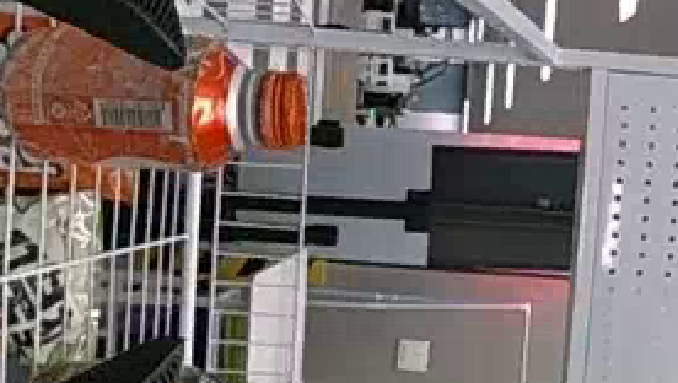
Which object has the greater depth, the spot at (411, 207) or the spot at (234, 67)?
the spot at (411, 207)

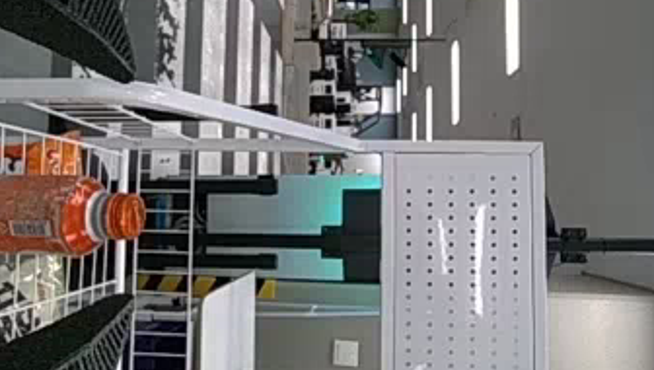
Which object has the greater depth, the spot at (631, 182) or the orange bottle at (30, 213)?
the spot at (631, 182)

